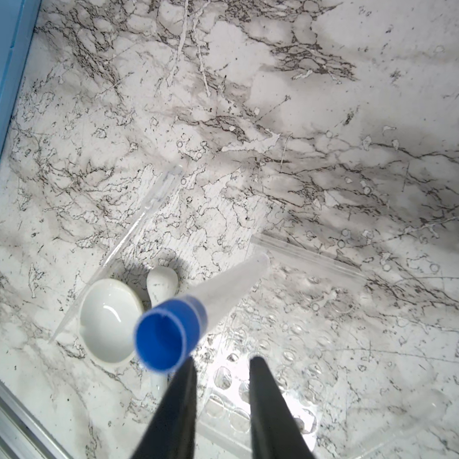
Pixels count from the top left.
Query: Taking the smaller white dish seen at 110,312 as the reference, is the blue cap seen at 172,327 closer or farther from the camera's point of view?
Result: closer
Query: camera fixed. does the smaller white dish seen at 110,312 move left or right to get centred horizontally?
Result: right
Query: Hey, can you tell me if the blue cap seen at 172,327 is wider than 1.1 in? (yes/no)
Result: No
